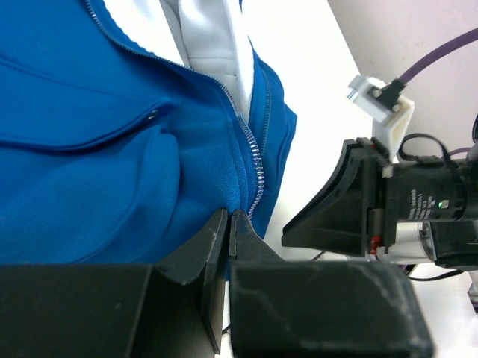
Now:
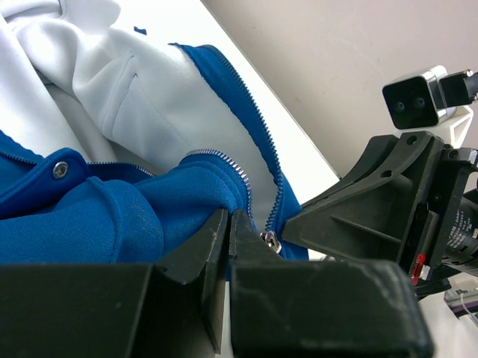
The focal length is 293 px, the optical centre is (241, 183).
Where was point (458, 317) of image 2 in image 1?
[476, 312]
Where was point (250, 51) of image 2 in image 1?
[336, 0]
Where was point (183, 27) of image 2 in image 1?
out of view
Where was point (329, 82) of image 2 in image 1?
[413, 49]
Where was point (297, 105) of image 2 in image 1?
[370, 68]
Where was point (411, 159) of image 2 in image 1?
moved
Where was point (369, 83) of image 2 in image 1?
[458, 57]
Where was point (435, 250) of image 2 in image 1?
moved
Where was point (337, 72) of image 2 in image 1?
[425, 39]
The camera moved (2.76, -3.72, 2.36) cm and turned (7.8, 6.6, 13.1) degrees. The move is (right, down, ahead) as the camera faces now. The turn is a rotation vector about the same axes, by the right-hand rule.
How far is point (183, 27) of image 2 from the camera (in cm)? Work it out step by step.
Match in image 1: out of view, so can't triangulate
Estimated depth ≈ 60.0 cm
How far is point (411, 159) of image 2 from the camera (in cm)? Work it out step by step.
Match in image 1: it moved, so can't triangulate
Estimated depth ≈ 18.9 cm
